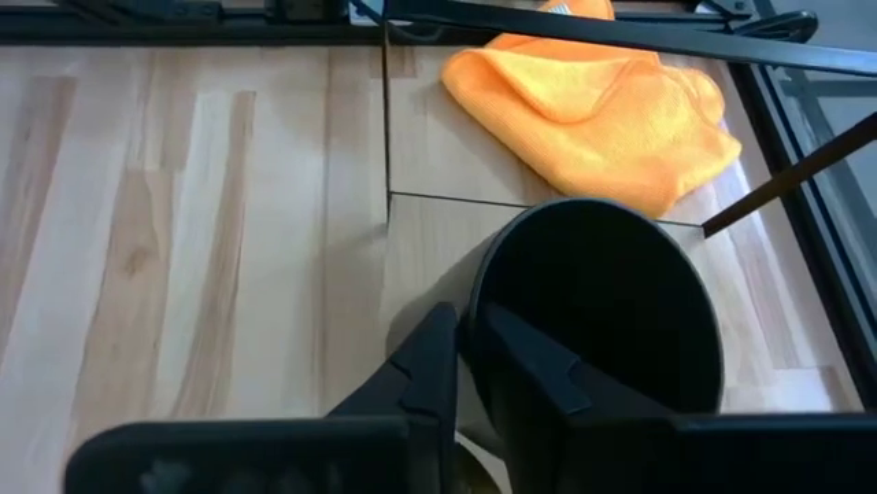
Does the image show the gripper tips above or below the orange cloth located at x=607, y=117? below
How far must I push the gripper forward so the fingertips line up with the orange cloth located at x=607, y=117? about 254 millimetres
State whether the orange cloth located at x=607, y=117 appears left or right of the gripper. right
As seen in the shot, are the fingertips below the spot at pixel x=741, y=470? no
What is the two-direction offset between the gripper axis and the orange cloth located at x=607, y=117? 118 millimetres right, then 30 millimetres up
